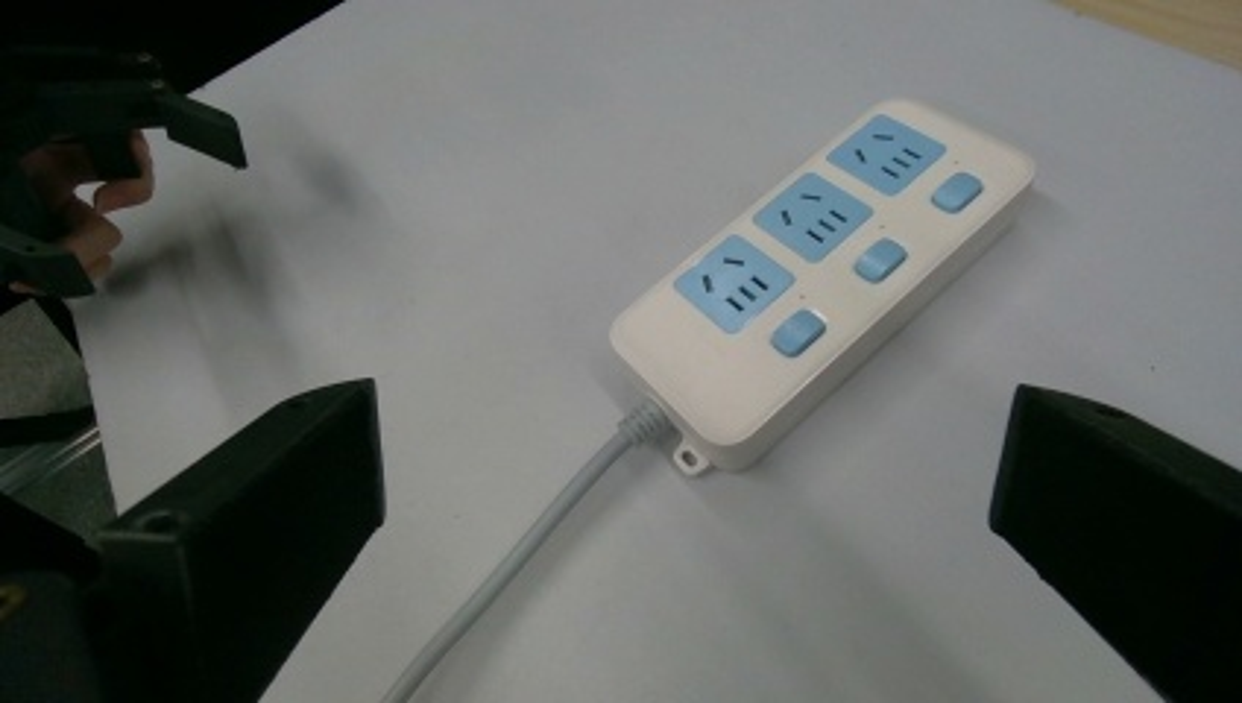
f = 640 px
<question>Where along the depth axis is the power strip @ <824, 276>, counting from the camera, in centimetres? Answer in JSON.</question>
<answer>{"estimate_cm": 23.3}</answer>
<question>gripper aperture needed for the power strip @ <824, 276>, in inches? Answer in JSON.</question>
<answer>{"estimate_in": 2.9}</answer>
